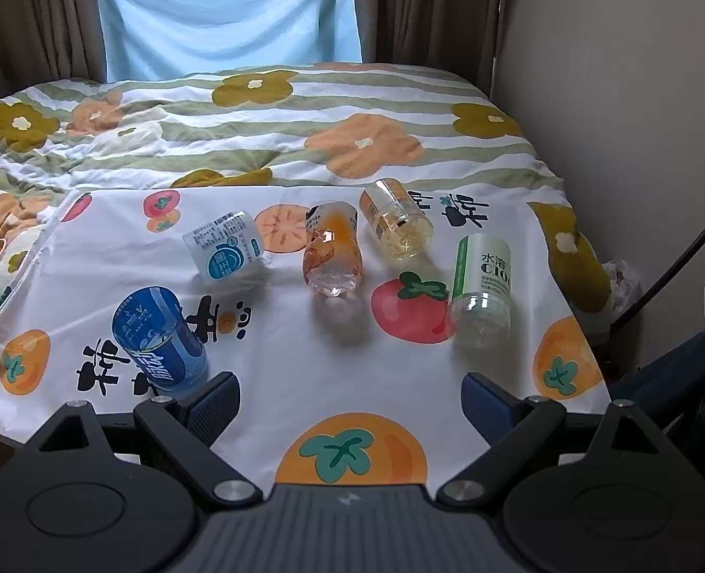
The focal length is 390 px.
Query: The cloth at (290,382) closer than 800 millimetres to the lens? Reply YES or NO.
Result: YES
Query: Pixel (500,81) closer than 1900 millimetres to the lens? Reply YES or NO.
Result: YES
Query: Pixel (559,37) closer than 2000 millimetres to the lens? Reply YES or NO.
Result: YES
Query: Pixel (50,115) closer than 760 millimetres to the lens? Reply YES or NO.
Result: NO
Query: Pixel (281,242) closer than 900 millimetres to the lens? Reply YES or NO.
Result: YES
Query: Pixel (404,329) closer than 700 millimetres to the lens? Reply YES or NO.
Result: YES
